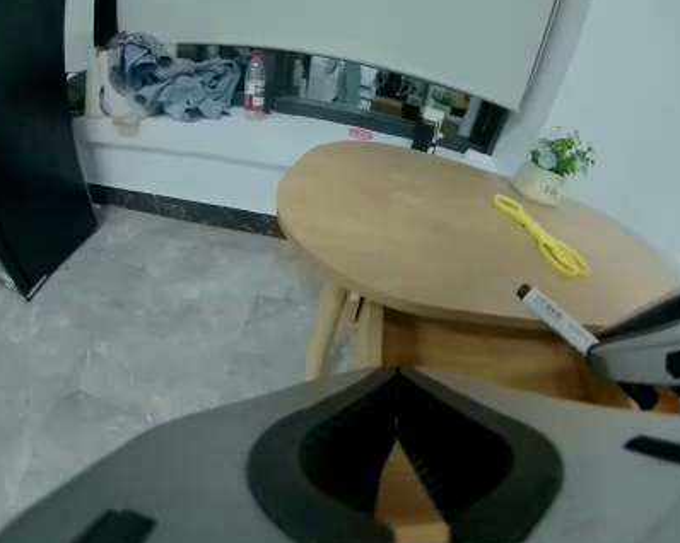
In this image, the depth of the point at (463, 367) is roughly 29 cm.
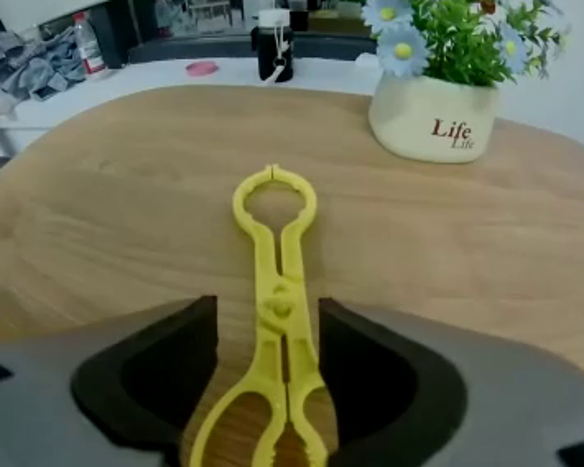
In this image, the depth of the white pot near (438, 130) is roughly 19 cm.
